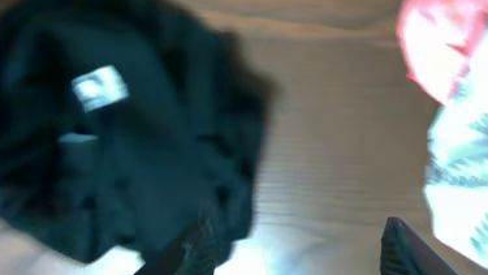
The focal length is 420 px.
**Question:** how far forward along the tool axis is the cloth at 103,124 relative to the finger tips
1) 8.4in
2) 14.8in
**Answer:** 1

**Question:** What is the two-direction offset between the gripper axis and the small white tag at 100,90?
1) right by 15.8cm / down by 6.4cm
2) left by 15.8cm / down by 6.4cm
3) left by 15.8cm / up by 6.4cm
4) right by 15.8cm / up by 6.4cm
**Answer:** 2

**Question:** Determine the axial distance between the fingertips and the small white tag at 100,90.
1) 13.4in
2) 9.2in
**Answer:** 2

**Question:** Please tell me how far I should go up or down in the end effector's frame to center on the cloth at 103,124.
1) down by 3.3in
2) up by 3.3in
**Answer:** 1

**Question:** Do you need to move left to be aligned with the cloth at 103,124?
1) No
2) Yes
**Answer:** 2

